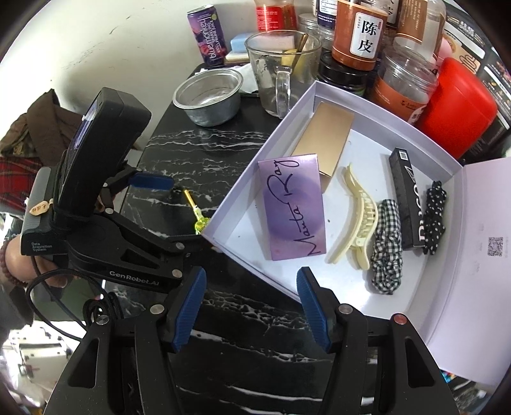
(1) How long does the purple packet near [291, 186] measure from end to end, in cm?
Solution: 8.8 cm
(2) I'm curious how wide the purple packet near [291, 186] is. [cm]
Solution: 4.9 cm
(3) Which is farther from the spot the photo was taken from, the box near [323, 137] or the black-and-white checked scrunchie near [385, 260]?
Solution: The box
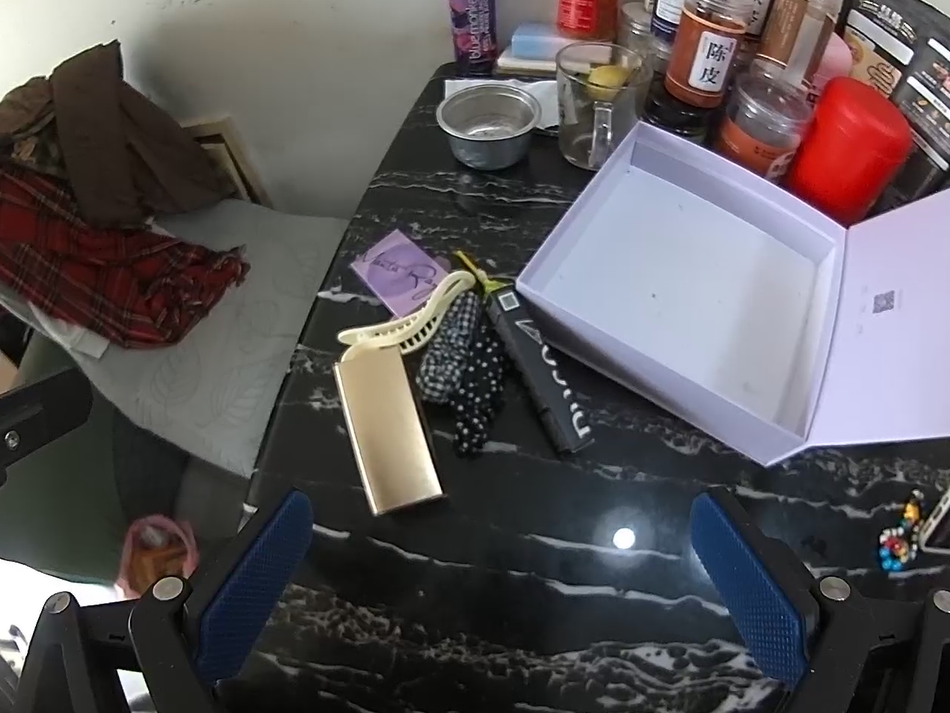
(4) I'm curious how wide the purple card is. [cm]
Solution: 5.0 cm
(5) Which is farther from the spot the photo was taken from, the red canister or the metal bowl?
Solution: The metal bowl
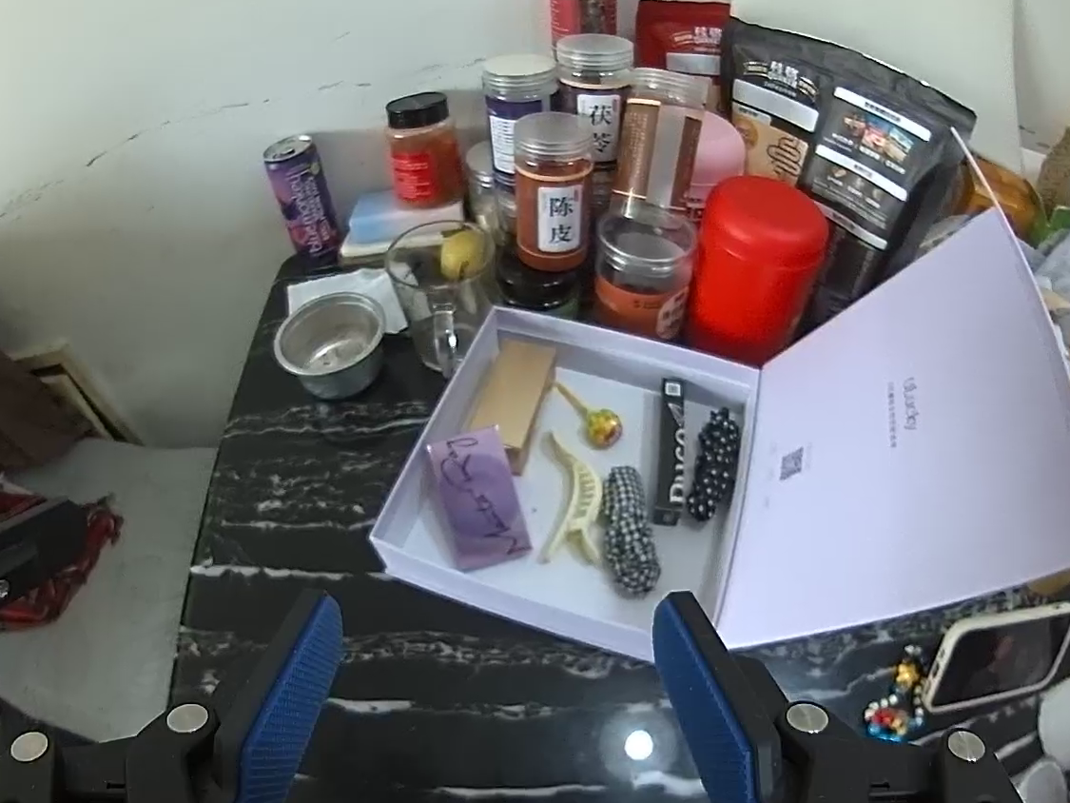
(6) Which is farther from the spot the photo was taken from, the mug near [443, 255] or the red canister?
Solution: The mug
